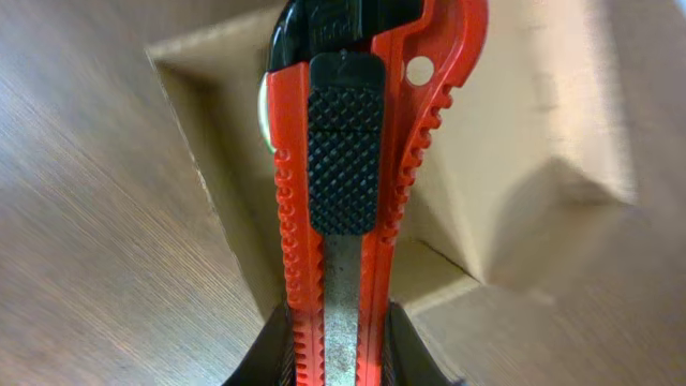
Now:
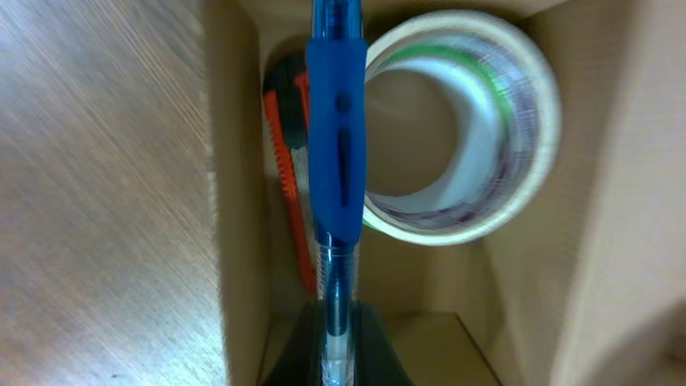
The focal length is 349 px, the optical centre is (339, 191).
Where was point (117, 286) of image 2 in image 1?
[117, 287]
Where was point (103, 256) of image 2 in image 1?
[104, 263]
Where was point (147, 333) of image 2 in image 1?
[146, 324]
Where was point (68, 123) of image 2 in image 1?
[67, 162]
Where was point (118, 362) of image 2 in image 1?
[125, 354]
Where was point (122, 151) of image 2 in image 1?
[111, 176]
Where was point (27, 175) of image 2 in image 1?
[38, 207]
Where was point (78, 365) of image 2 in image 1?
[92, 362]
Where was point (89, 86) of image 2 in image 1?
[81, 132]
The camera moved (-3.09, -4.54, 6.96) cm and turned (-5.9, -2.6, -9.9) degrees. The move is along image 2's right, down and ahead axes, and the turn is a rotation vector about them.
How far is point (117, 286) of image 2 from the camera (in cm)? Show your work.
Same point in image 1: (117, 287)
Lens distortion: small
With the camera's turn undone = (117, 287) rotated by (5.9, 2.6, 9.9) degrees = (133, 211)
Disparity in y = 211 - 286 = -75 px
Pixels from centre = 211 - 191 = 20 px
Depth = (focal length * move down - pixels from centre * move ahead) / disparity = (349 * (-4.54) - 20 * 6.96) / (-75) = (-1584.46 - 139.2) / (-75) = -1723.66 / (-75) = 23.0 cm
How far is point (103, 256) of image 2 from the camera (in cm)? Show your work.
Same point in image 1: (104, 263)
Lens distortion: small
With the camera's turn undone = (104, 263) rotated by (5.9, 2.6, 9.9) degrees = (123, 187)
Disparity in y = 187 - 256 = -69 px
Pixels from centre = 187 - 191 = -4 px
Depth = (focal length * move down - pixels from centre * move ahead) / disparity = (349 * (-4.54) - (-4) * 6.96) / (-69) = (-1584.46 - (-27.84)) / (-69) = -1556.62 / (-69) = 22.6 cm
